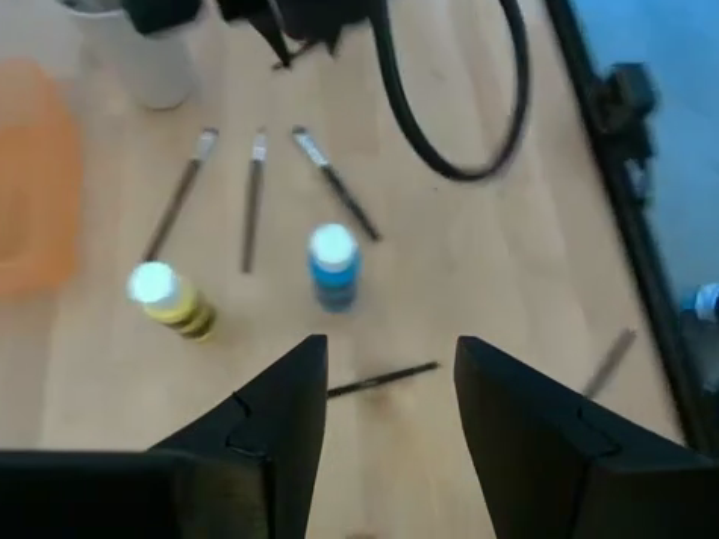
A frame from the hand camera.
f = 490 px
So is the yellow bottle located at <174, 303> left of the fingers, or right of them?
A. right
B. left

B. left

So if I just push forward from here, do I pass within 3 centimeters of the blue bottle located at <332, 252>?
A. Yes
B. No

B. No

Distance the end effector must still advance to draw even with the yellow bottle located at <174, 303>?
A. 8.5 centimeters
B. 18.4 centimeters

B. 18.4 centimeters

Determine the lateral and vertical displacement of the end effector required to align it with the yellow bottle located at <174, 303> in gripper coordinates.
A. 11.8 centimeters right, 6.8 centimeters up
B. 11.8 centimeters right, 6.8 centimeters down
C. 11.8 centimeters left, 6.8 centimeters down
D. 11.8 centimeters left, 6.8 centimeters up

C. 11.8 centimeters left, 6.8 centimeters down

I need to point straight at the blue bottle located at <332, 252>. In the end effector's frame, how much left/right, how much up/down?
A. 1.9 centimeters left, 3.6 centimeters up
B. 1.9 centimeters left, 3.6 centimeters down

B. 1.9 centimeters left, 3.6 centimeters down

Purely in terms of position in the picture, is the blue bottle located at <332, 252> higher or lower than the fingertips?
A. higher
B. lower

A. higher

